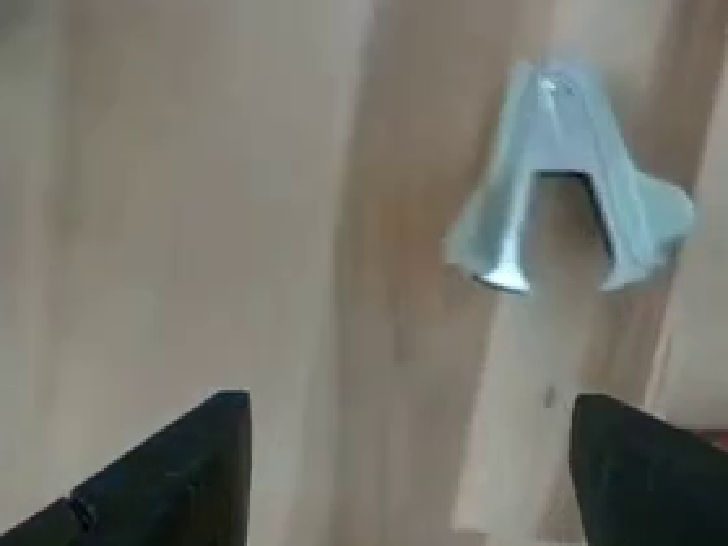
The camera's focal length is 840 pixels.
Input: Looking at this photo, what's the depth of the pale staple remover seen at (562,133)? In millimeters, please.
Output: About 196 mm.
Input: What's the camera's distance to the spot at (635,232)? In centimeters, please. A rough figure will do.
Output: About 19 cm.
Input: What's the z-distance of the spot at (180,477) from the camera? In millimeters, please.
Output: About 77 mm.
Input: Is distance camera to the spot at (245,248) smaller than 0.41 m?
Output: Yep.
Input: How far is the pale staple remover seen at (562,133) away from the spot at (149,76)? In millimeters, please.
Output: About 99 mm.
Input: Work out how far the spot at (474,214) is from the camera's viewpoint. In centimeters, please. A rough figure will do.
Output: About 21 cm.
